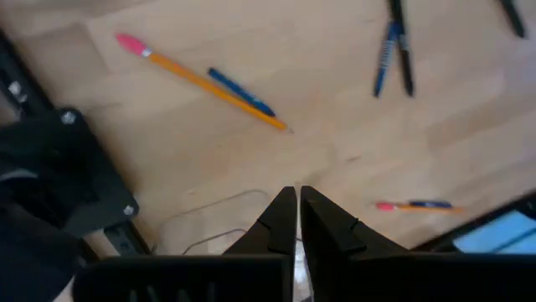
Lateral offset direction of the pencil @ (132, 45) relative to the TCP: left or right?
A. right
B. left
B.
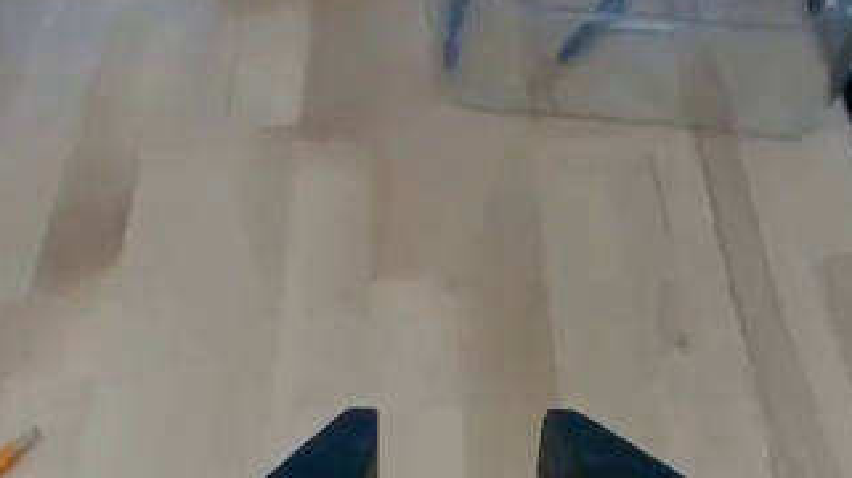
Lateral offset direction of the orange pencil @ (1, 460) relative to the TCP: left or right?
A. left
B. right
A.
